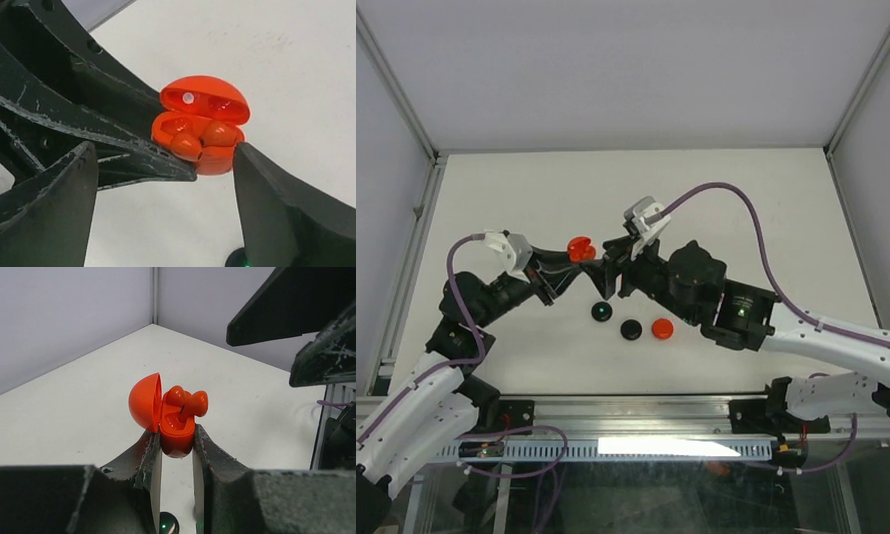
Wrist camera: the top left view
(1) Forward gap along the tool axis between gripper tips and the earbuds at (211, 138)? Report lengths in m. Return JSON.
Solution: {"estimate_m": 0.030}
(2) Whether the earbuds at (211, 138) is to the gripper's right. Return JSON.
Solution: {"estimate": true}
